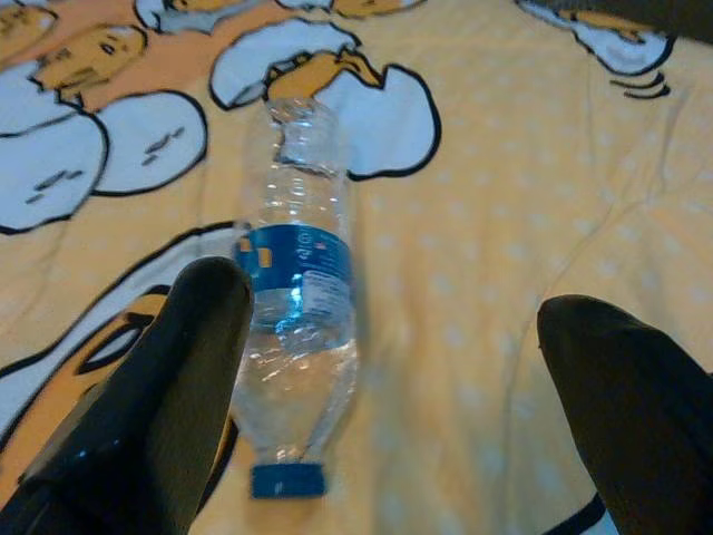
From where the picture was taken, the bottle seen at (300, 334) is about 19 centimeters away.
Measured from the camera, the point at (15, 134) is 38 centimeters away.
From the lens, the point at (597, 177) is about 27 centimeters away.
A string stretched from the bottle seen at (300, 334) to the point at (15, 134) would measure 36 centimeters.
The direct distance between the point at (199, 278) and the point at (347, 113) works out to 27 centimeters.
The estimated depth of the point at (347, 113) from the camera is 33 centimeters.
The 3D distance between the point at (227, 145) and the point at (597, 177) comes to 25 centimeters.
Of the point at (227, 145) and the point at (233, 329), the one nearer the lens is the point at (233, 329).
